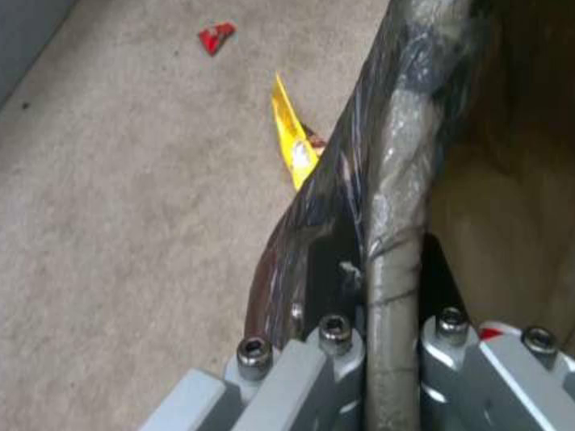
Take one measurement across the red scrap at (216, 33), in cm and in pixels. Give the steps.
True span ≈ 6.7 cm
Edge pixels: (203, 47), (228, 21)
Apparent span = √((228 - 203)² + (47 - 21)²) = 36 px
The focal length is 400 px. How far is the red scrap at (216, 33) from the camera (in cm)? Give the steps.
Depth = focal length × true span / apparent span = 400 × 6.7 / 36 = 74.4 cm
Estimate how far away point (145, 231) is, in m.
0.499
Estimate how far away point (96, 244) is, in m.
0.489
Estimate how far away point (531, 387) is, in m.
0.073
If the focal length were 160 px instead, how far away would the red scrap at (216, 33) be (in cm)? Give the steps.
Depth = focal length × true span / apparent span = 160 × 6.7 / 36 = 29.8 cm
